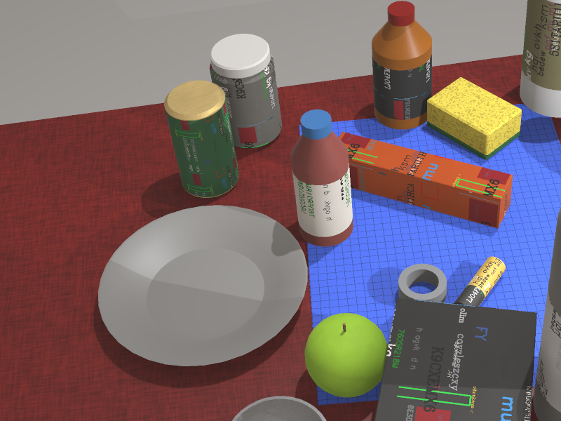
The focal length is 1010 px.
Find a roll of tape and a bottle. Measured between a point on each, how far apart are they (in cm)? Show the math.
Roll of tape: pixel (423, 276), depth ≈ 101.6 cm
Bottle: pixel (402, 69), depth ≈ 112.7 cm
Offset in the image plane ≈ 22.4 cm
Depth offset = 112.7 - 101.6 = 11.1 cm
Total distance = sqrt(offset in the image plane^2 + depth offset^2) = sqrt(22.4^2 + 11.1^2) = 25.0 cm
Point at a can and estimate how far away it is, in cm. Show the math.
Pixel: (202, 138)
Opposite edges: (190, 81), (216, 196)
Size in the image = sqrt((216 - 190)^2 + (196 - 81)^2) = 118 px
Actual size ≈ 13.2 cm
Depth = focal length * actual size / size in the image = 1010 * 13.2 / 118 = 113.0 cm
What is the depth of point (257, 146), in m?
1.185
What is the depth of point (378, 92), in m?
1.172
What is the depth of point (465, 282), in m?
1.016
